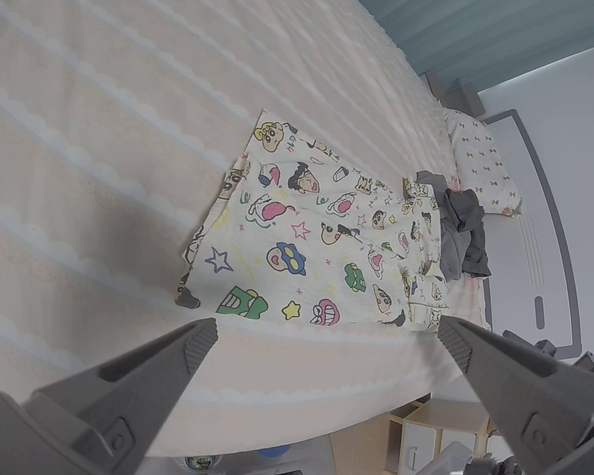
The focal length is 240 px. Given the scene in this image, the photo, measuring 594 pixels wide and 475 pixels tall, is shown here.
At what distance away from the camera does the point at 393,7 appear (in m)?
0.885

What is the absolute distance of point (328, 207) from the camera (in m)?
0.348

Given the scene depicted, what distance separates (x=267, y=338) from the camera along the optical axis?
0.252m

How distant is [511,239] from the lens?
0.934 metres

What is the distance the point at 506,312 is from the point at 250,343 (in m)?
1.241

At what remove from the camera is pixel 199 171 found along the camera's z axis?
0.238 m

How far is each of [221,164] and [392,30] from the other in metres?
1.541

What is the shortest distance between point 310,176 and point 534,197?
1.338m

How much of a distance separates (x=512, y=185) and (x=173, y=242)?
4.735 feet

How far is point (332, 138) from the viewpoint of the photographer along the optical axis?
0.388 m

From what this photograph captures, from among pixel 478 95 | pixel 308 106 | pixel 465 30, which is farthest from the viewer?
pixel 478 95

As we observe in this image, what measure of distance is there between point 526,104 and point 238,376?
6.432ft

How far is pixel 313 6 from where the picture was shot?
447 mm

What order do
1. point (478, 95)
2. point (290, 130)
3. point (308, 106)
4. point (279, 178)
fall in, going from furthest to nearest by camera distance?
point (478, 95) > point (308, 106) > point (290, 130) > point (279, 178)

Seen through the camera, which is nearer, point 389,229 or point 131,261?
point 131,261

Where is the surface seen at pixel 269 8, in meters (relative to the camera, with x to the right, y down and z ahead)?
(-0.070, -0.444, 0.339)

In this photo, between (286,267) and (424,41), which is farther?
(424,41)

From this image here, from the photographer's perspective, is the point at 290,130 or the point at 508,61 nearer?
the point at 290,130

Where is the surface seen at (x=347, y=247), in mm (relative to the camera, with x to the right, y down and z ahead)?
(74, 16, 347)

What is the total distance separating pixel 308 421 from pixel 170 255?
25.8 centimetres

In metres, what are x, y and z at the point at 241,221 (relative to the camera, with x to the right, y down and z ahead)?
(-0.057, -0.016, 0.244)

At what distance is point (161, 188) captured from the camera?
212 mm

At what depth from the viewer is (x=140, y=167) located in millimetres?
200
